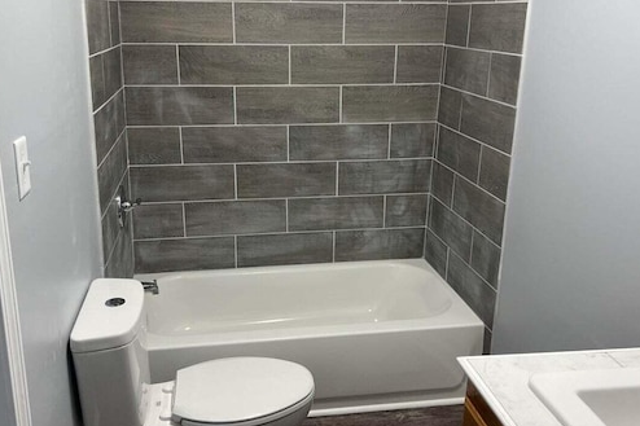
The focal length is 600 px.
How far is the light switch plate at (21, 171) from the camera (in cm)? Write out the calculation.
Endpoints: (19, 136), (26, 196)
Actual span ~ 12.4 cm
Span in the image = sqrt((26 - 19)**2 + (196 - 136)**2) = 60 px
Depth = focal length * actual span / span in the image = 600 * 12.4 / 60 = 124.0 cm
